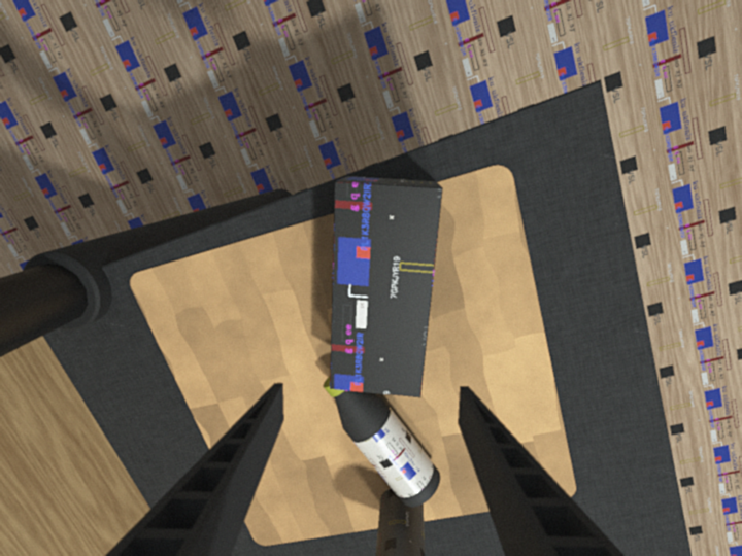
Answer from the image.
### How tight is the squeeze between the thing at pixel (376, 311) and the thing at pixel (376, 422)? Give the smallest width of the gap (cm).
0.7 cm

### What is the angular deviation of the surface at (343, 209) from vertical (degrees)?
90 degrees

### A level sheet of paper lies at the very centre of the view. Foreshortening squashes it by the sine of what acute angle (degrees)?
72 degrees

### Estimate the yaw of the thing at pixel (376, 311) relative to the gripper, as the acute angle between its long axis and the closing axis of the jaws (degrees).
88 degrees

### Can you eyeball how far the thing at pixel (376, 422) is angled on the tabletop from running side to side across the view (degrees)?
54 degrees

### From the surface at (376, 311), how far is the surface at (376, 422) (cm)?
13.7 cm

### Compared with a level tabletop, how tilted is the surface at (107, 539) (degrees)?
90 degrees

